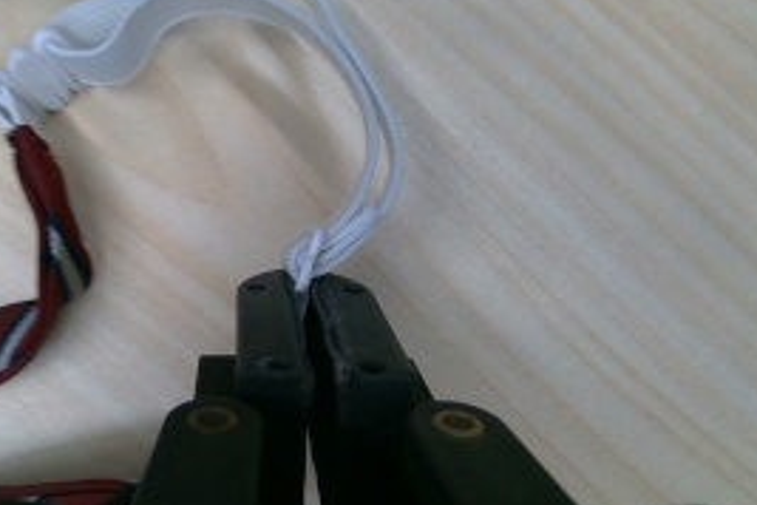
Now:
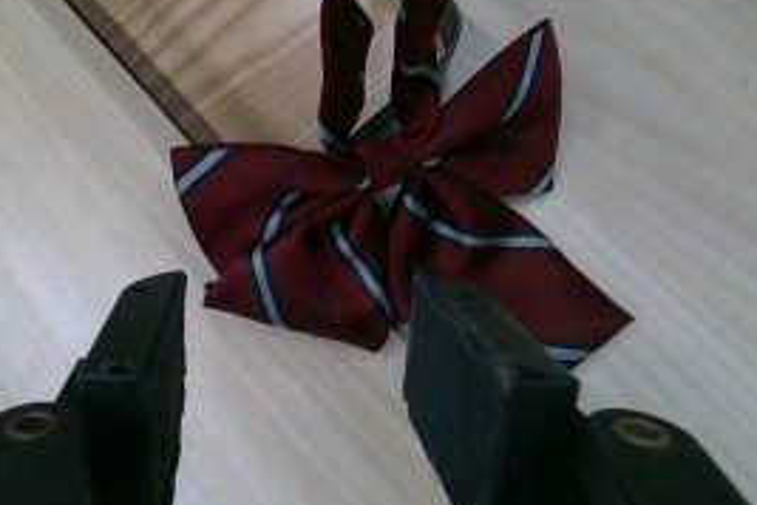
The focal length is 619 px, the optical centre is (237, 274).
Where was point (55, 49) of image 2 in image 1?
out of view
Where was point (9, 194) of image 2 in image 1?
out of view
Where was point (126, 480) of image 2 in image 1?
on the gripper
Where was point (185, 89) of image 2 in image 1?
out of view
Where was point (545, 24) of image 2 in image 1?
out of view
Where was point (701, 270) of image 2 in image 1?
[693, 6]
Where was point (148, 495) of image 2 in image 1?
on the gripper
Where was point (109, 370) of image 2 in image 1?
on the gripper
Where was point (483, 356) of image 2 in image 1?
on the gripper
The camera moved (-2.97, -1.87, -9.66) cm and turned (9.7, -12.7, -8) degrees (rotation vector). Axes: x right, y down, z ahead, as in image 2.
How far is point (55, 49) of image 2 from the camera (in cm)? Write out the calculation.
In image 1: out of view, so can't triangulate
Estimated depth ≈ 27.2 cm
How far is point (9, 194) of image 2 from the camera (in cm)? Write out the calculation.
In image 1: out of view, so can't triangulate
Estimated depth ≈ 26.7 cm
